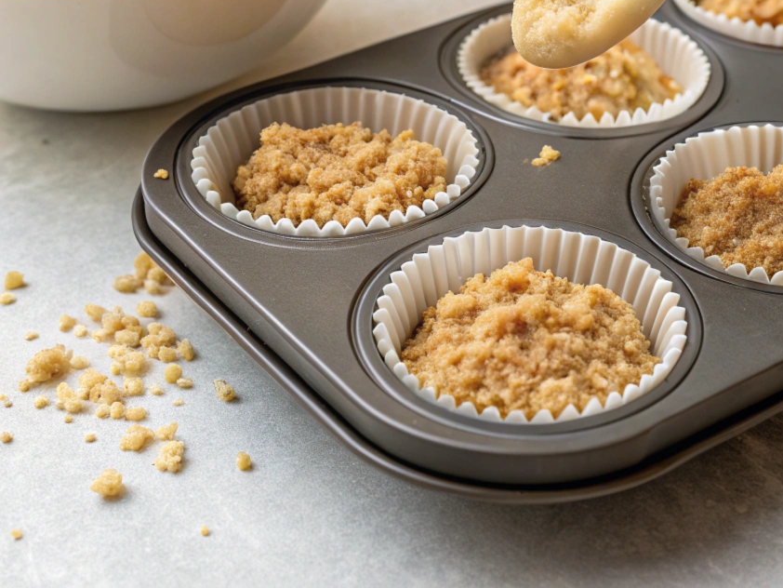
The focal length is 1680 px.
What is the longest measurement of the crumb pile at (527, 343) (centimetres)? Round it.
6 cm
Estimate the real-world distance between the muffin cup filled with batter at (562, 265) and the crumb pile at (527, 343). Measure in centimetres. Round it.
4 cm
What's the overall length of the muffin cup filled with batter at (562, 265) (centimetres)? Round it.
7 cm
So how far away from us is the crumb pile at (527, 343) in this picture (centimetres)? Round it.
38 cm
